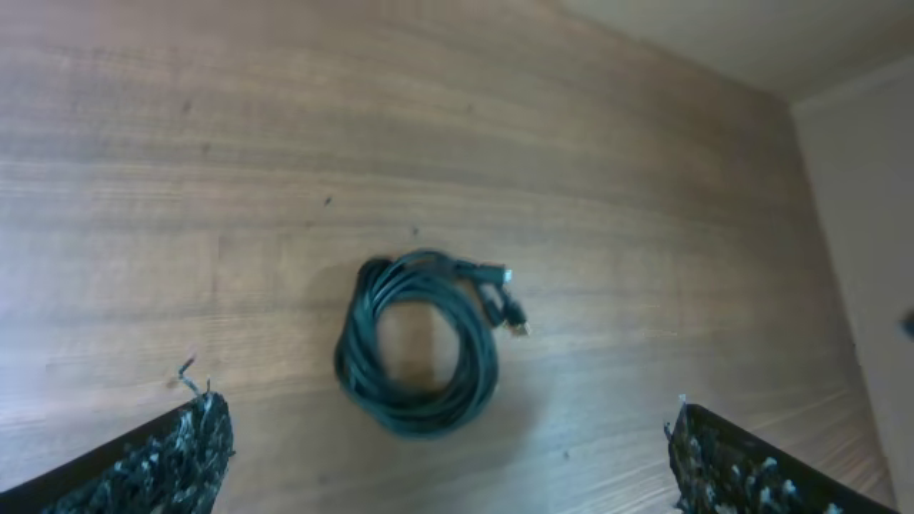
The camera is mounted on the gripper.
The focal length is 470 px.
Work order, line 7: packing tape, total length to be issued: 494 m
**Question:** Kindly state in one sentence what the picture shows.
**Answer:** The picture shows a dark cable, neatly coiled into a ring, lying on a brown surface with a wood grain.

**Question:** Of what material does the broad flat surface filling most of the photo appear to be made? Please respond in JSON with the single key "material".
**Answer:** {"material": "wood"}

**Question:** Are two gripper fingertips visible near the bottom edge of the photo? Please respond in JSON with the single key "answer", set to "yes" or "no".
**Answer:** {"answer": "yes"}

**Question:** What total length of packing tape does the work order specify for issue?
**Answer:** The work order specifies 494 m of packing tape.

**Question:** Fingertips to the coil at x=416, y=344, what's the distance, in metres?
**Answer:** 0.251

